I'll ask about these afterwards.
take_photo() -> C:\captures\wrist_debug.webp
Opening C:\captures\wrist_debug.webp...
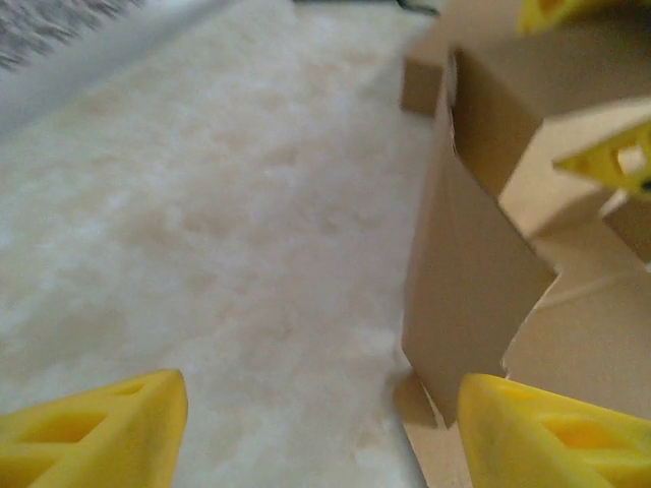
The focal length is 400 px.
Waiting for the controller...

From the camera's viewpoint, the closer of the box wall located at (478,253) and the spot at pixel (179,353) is the box wall located at (478,253).
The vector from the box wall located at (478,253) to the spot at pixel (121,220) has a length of 283 millimetres.
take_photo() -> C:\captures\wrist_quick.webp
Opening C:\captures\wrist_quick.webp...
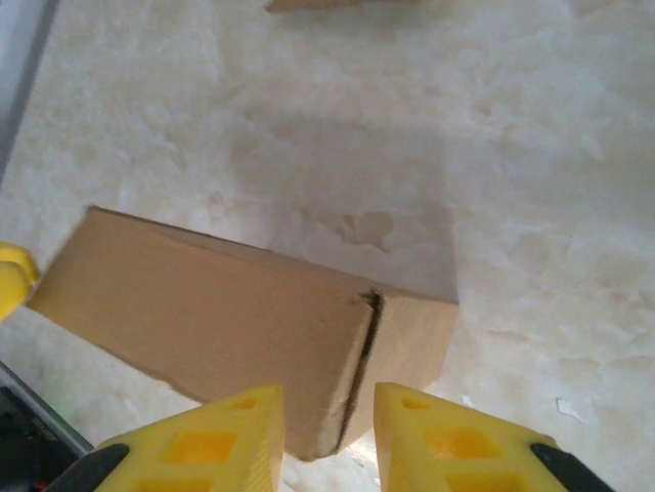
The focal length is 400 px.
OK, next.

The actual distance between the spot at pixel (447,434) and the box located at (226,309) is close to 89 millimetres.
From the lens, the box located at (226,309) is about 139 millimetres away.
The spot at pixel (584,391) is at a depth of 218 millimetres.
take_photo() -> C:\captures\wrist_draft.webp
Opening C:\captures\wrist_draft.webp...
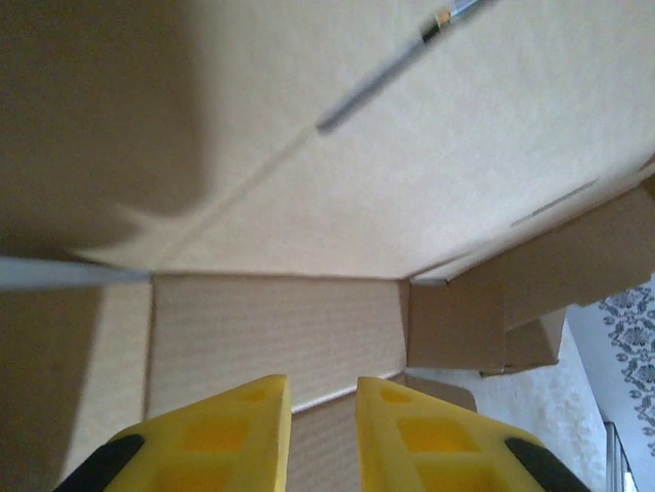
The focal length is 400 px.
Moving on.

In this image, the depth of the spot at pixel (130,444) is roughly 62 millimetres.
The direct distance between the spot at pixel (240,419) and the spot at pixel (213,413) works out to 5 millimetres.
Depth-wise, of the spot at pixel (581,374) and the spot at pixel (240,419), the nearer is the spot at pixel (240,419).
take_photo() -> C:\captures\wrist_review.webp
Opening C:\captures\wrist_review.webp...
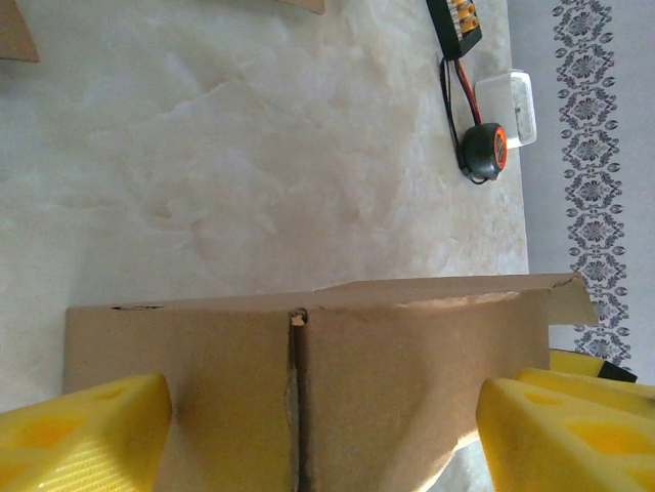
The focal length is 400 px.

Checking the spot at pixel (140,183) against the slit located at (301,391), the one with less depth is the slit located at (301,391).
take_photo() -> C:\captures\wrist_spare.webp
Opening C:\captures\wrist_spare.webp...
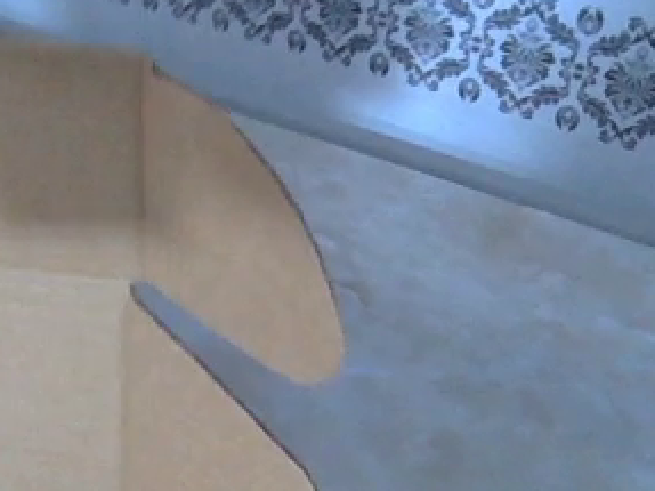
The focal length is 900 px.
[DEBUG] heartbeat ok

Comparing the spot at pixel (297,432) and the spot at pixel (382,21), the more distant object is the spot at pixel (382,21).
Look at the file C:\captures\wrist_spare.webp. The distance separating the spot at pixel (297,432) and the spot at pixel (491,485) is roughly 86 millimetres.
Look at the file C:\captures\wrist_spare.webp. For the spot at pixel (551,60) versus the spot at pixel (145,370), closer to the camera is the spot at pixel (145,370).
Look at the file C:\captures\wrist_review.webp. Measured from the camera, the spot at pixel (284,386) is 76 millimetres away.
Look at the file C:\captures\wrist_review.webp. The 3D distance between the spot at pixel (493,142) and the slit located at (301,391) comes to 409 millimetres.
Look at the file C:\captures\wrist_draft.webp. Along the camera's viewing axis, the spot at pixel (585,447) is 462 millimetres out.
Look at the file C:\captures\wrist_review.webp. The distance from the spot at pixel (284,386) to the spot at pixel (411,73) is 369 millimetres.
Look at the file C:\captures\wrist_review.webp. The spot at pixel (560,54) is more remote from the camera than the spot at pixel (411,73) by 214 millimetres.
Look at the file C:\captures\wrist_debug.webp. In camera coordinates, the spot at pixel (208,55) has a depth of 447 millimetres.
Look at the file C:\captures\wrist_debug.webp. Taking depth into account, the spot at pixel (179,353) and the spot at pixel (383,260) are 145 millimetres apart.
